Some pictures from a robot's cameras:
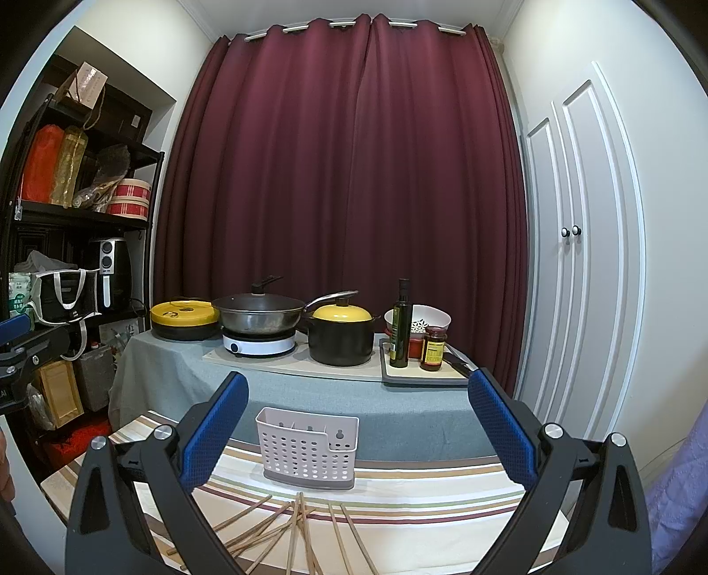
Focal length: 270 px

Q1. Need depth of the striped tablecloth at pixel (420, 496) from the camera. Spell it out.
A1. four hundred eighteen millimetres

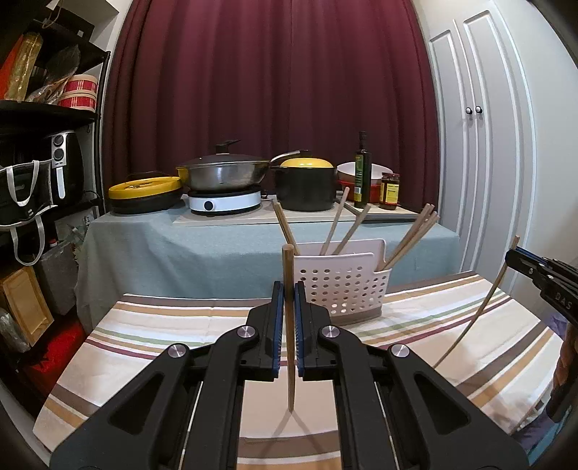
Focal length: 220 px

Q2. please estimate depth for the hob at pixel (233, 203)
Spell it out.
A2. six hundred fifty-four millimetres

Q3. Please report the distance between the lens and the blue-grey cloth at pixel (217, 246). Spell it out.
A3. five hundred seventy millimetres

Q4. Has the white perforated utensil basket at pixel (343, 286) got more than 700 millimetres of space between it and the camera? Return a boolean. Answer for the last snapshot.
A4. false

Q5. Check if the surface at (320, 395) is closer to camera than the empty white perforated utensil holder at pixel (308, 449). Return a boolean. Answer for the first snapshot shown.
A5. false

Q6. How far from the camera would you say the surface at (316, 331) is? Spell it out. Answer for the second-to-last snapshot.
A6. eight hundred thirty-four millimetres

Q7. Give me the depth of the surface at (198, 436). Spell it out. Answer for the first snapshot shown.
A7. sixty-eight millimetres

